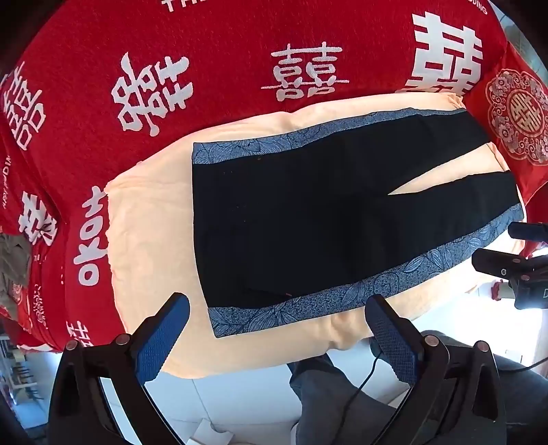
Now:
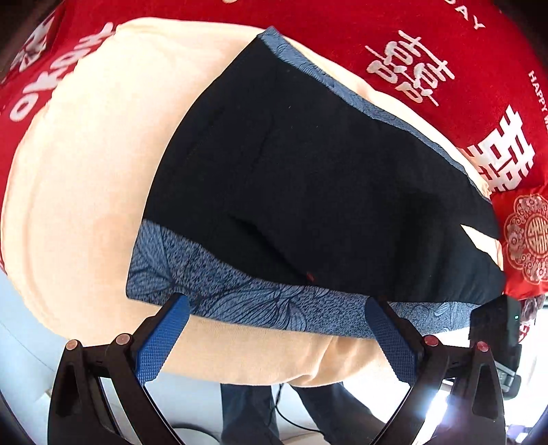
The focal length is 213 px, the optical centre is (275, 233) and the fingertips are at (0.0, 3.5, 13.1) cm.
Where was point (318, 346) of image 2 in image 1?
[324, 323]
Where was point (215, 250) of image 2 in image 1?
[238, 305]
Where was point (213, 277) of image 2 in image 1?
[243, 315]
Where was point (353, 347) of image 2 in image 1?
[348, 315]
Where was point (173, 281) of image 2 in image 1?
[229, 324]
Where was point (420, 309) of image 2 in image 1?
[384, 277]
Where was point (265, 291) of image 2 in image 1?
[267, 311]
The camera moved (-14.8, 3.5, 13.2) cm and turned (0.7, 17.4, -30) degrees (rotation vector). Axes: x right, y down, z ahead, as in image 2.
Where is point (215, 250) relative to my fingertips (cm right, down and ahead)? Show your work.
In image 1: (238, 305)
Lens distortion: too large to triangulate
Estimated depth ≈ 13.5 cm
Right of the camera = (x − centre x) × depth ÷ focal length = (215 − 275) × 13.5 ÷ 213 = -3.8 cm
Down from the camera = (y − centre y) × depth ÷ focal length = (250 − 233) × 13.5 ÷ 213 = 1.1 cm
Offset = (right, down, depth) − fingertips = (-3.8, 1.1, 13.5) − (0.0, 3.5, 13.1) = (-3.8, -2.4, 0.4) cm
Between the fingers? no
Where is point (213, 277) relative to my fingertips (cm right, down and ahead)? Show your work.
In image 1: (243, 315)
Lens distortion: too large to triangulate
Estimated depth ≈ 13.0 cm
Right of the camera ≈ -3.9 cm
Down from the camera ≈ 2.8 cm
Offset = (right, down, depth) − fingertips = (-3.9, 2.8, 13.0) − (0.0, 3.5, 13.1) = (-3.9, -0.7, -0.1) cm
Between the fingers? maybe
